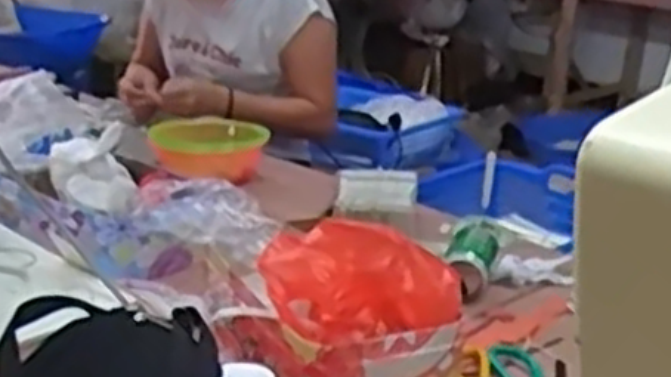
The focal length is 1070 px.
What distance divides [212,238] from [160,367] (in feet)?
1.168

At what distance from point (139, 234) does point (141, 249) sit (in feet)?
0.075

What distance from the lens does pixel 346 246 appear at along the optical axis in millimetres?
1036

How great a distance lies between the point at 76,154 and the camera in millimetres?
1400

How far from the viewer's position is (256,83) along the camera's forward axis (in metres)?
1.961

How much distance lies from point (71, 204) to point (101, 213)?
3.8cm

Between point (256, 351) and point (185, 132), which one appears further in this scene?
point (185, 132)

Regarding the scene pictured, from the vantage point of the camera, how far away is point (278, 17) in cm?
194.5

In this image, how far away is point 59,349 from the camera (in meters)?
0.844

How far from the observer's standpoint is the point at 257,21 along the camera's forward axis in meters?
1.954

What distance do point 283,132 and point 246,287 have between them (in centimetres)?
82.7

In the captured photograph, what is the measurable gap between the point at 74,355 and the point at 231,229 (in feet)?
1.297

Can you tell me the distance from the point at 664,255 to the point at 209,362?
2.484 feet

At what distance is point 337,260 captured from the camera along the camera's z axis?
3.385 ft

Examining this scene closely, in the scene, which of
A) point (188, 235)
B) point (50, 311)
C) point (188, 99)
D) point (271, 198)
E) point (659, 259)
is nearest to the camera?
point (659, 259)

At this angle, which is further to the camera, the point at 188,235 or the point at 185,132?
the point at 185,132

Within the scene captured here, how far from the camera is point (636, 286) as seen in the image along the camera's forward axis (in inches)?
5.62

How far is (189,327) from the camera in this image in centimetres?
88.7

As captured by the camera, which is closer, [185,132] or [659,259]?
[659,259]

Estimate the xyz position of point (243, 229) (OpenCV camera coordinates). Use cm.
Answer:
(-10.7, 4.8, 122.6)

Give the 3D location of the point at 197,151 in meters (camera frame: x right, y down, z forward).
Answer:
(-0.218, -0.058, 1.681)

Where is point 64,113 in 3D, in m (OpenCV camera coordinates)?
(-0.454, -0.126, 1.782)

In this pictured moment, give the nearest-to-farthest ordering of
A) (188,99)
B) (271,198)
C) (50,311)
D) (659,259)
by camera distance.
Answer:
(659,259)
(50,311)
(271,198)
(188,99)
